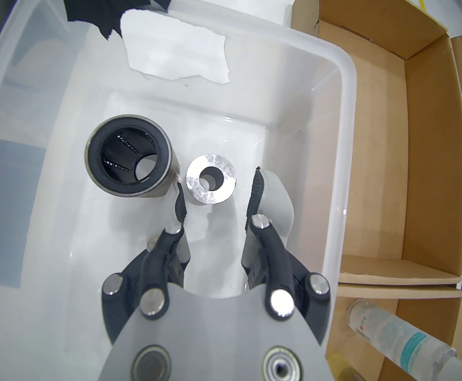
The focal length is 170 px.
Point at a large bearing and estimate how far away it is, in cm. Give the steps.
Position in the image: (162, 173)
Opposite edges: (84, 156), (175, 156)
Size in pixels = 175 − 84 = 91 px
True size ≈ 5.3 cm
Depth = focal length × true size ÷ size in pixels = 170 × 5.3 ÷ 91 = 9.9 cm
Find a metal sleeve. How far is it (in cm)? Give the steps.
Position in the image: (226, 189)
Opposite edges: (185, 179), (236, 179)
Size in pixels = 236 − 185 = 51 px
True size ≈ 3.8 cm
Depth = focal length × true size ÷ size in pixels = 170 × 3.8 ÷ 51 = 12.7 cm
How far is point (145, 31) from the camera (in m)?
0.105
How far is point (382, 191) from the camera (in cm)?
21.5
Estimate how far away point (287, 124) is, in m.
0.165
